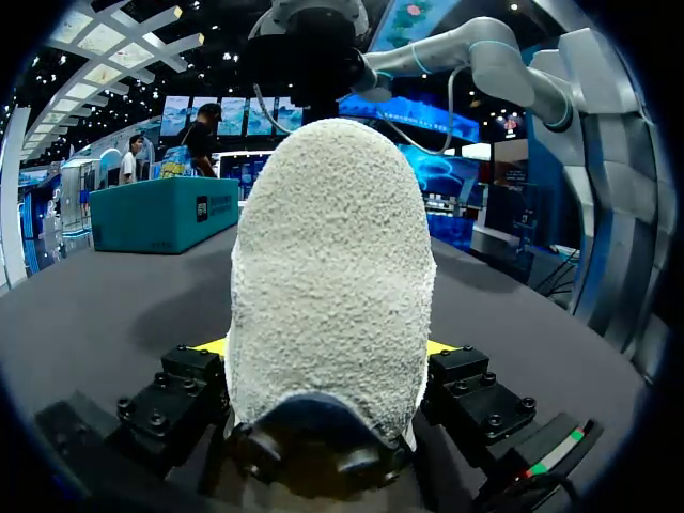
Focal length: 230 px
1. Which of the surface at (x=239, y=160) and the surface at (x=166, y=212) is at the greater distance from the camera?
surface at (x=239, y=160)
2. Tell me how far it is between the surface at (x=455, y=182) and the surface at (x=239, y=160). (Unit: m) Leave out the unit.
4.39
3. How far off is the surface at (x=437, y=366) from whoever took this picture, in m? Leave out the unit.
0.07
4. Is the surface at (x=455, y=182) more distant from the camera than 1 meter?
yes
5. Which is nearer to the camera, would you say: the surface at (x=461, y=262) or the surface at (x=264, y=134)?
surface at (x=461, y=262)
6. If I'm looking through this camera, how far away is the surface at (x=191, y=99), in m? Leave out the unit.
3.48
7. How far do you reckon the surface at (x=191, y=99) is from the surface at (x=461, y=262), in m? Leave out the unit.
5.92
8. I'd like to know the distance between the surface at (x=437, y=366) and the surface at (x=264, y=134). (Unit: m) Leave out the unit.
5.42
